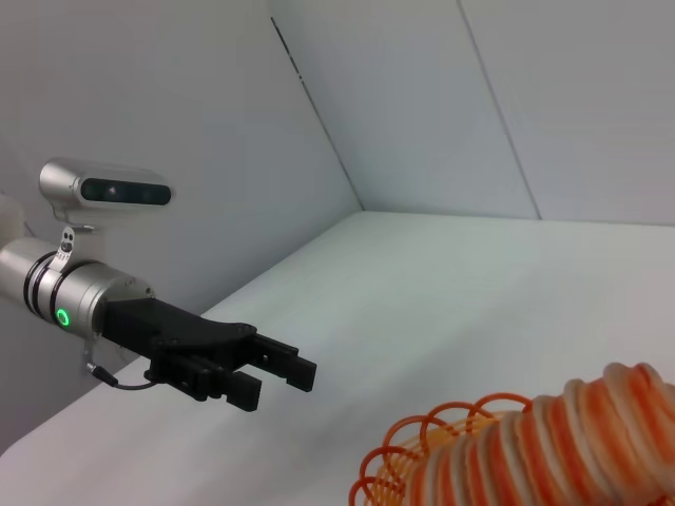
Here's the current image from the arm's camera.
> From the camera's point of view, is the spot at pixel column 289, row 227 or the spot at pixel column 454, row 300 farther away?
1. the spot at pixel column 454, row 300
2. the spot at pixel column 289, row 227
2
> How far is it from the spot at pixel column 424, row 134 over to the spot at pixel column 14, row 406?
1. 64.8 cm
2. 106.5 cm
1
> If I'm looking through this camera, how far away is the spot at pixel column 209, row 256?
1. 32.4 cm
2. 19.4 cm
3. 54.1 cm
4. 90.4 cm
4
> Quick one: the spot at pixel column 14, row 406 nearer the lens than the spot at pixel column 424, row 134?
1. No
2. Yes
1
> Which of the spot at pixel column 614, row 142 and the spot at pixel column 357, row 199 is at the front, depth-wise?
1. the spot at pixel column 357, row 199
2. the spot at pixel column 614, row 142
2
